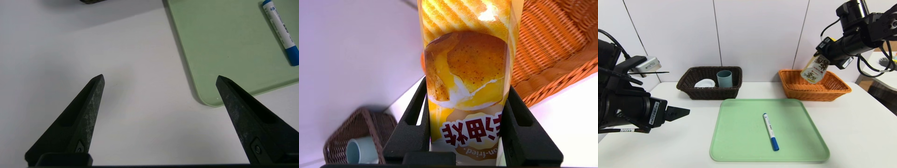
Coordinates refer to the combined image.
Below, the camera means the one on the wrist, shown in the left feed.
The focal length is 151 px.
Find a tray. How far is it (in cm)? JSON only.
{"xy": [210, 46], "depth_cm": 30.6}
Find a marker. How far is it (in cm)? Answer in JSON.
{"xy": [280, 30], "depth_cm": 29.6}
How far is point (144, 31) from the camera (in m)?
0.311
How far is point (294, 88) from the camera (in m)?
0.298
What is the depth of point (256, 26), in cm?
31.0
